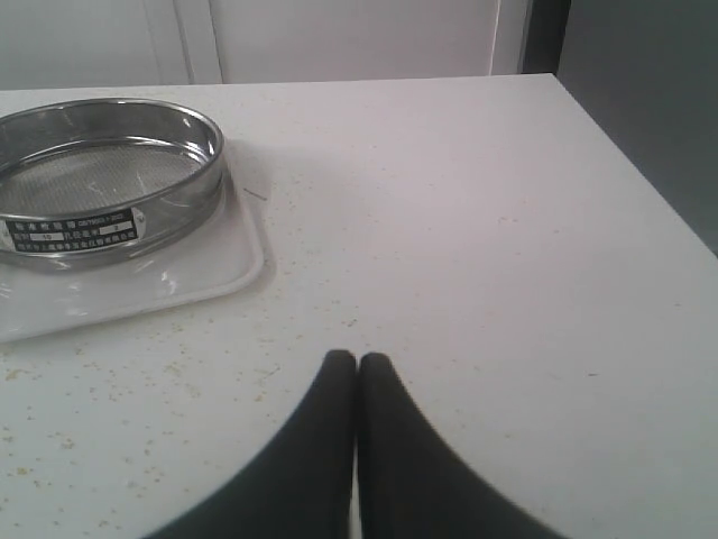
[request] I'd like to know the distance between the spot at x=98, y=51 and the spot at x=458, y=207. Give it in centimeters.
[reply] 77.5cm.
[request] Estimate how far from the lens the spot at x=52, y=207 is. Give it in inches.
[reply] 17.8in.
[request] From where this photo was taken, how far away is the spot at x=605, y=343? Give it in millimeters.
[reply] 332mm.
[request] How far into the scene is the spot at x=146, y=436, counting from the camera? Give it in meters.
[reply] 0.291m.
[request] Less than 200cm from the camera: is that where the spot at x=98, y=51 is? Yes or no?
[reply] Yes.
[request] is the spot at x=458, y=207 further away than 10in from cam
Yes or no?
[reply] Yes.
